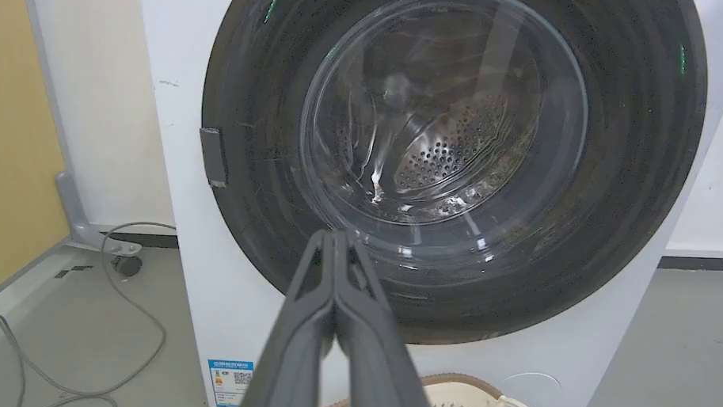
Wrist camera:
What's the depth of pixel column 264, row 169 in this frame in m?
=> 0.417 m
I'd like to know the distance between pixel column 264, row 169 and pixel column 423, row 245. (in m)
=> 0.232 m
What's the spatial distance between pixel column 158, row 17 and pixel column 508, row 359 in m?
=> 0.610 m
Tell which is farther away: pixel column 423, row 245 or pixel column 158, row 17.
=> pixel column 423, row 245
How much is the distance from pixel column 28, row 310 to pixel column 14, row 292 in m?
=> 0.053 m
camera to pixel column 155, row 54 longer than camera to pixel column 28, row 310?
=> no
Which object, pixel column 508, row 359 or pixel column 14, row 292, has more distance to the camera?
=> pixel column 14, row 292
